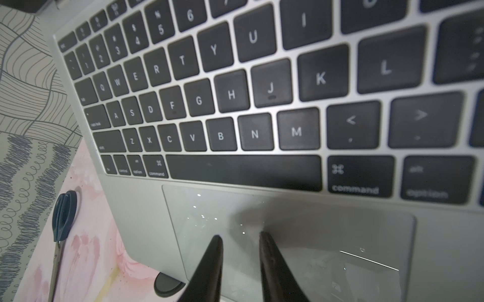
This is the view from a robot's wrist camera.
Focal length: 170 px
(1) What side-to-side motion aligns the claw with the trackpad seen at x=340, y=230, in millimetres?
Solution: 46 mm to the right.
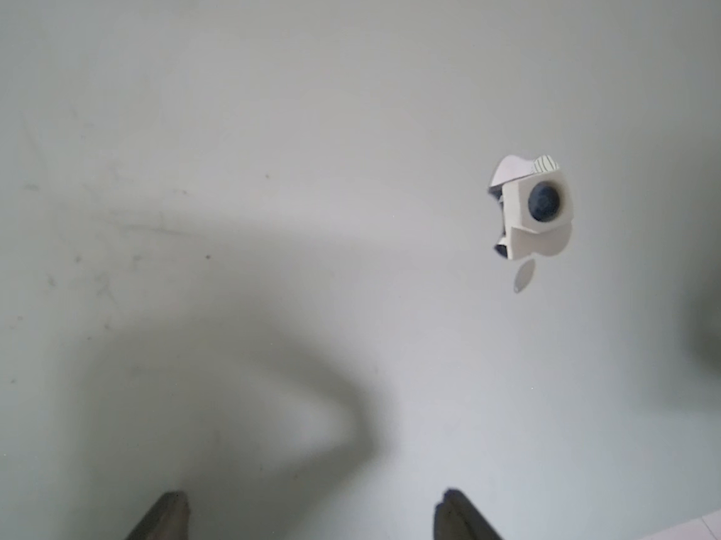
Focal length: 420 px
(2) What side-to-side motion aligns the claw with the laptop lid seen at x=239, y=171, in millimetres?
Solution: 18 mm to the left.
